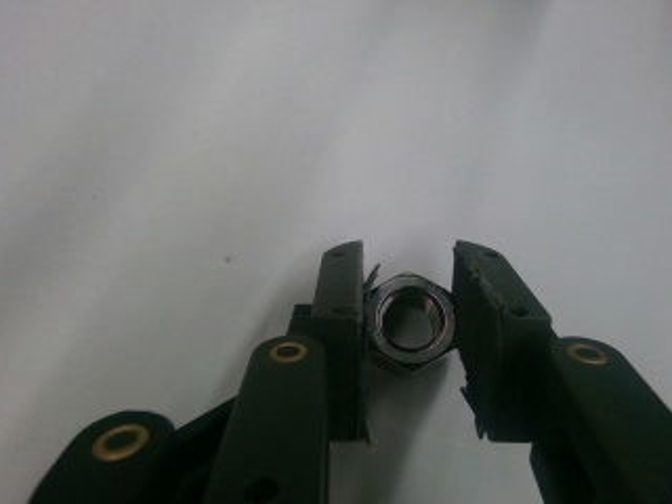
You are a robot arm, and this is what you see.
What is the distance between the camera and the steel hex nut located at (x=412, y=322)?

96 mm

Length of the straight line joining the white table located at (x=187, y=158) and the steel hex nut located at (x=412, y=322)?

75 mm

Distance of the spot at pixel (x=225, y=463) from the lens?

50 mm

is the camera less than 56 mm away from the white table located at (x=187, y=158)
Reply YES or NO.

NO

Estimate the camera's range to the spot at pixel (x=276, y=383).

64 mm

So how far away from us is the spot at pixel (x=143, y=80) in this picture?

134 mm

